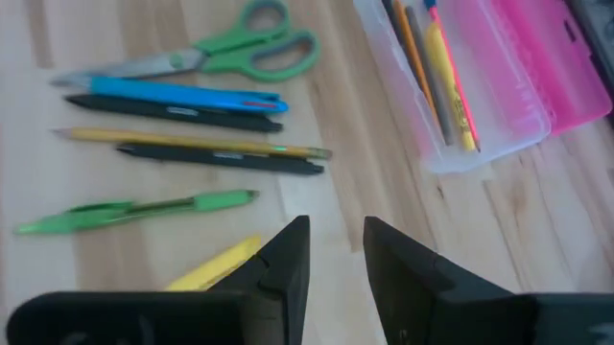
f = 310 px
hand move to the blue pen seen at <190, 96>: Left 9.4 centimeters, up 3.1 centimeters, forward 13.1 centimeters
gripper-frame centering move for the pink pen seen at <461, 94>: Right 14.1 centimeters, up 2.4 centimeters
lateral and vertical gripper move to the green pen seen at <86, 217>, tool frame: Left 14.3 centimeters, down 3.2 centimeters
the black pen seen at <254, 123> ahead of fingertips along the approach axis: 13.7 centimeters
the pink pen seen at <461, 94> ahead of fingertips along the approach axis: 21.8 centimeters
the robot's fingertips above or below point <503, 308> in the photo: Above
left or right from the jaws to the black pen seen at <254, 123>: Left
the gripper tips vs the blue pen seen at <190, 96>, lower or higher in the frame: Lower
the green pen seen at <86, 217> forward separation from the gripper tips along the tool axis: 6.8 centimeters
